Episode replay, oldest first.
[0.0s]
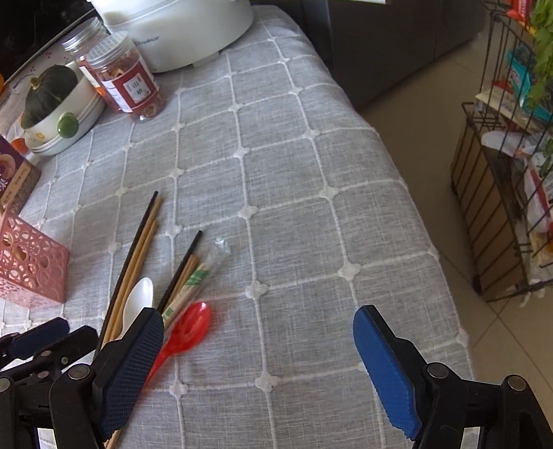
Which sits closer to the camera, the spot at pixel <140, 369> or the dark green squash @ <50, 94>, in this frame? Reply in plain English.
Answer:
Of the spot at pixel <140, 369> and the dark green squash @ <50, 94>, the one in front from the camera's view is the spot at pixel <140, 369>.
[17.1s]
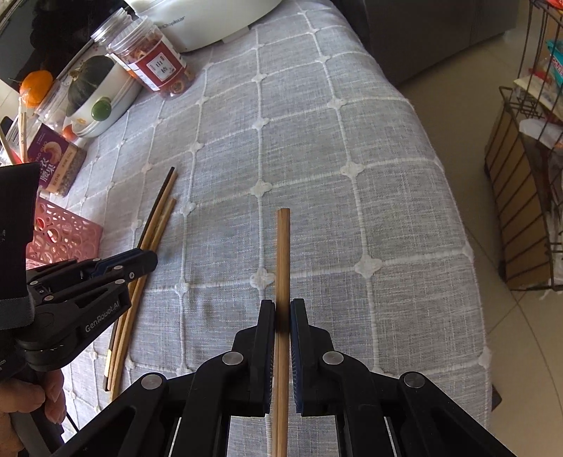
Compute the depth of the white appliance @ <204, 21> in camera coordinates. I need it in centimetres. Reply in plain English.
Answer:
In camera coordinates, the white appliance @ <204, 21> has a depth of 24.8 cm.
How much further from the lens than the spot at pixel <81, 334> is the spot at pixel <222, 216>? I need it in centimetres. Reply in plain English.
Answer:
The spot at pixel <222, 216> sits deeper in the scene than the spot at pixel <81, 334>, by 11.1 cm.
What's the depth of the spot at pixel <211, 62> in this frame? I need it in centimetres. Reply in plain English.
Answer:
In this image, the depth of the spot at pixel <211, 62> is roughly 28.9 cm.
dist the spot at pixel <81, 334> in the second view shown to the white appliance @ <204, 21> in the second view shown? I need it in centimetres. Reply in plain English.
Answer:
A string stretched from the spot at pixel <81, 334> in the second view shown to the white appliance @ <204, 21> in the second view shown would measure 37.5 cm.
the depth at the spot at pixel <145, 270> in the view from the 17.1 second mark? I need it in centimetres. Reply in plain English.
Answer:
The estimated depth of the spot at pixel <145, 270> in the view from the 17.1 second mark from the camera is 19.4 cm.
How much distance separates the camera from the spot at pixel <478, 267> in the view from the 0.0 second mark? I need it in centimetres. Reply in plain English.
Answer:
Along the camera's viewing axis, the spot at pixel <478, 267> in the view from the 0.0 second mark is 43.5 cm out.
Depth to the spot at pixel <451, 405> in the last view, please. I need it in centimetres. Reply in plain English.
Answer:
The range from the camera to the spot at pixel <451, 405> in the last view is 5.0 cm.
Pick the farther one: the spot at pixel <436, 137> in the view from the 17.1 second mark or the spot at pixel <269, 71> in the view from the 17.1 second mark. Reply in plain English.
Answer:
Between the spot at pixel <436, 137> in the view from the 17.1 second mark and the spot at pixel <269, 71> in the view from the 17.1 second mark, the greater distance from the camera belongs to the spot at pixel <436, 137> in the view from the 17.1 second mark.
